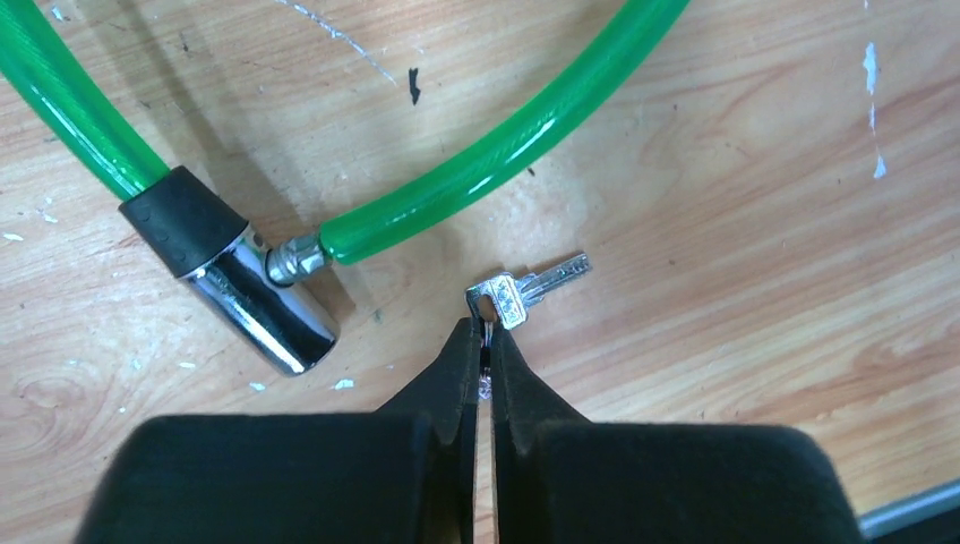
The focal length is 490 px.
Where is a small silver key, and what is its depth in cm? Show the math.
Pixel: (514, 294)
Endpoints: (474, 316), (588, 261)
Size in pixels = sqrt((588 - 474)**2 + (316 - 261)**2) = 127 px
Physical size ~ 4.0 cm
Depth = focal length * physical size / size in pixels = 490 * 4.0 / 127 = 15.4 cm
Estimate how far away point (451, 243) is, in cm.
14.7
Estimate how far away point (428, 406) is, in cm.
8.3
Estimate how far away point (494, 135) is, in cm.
11.5
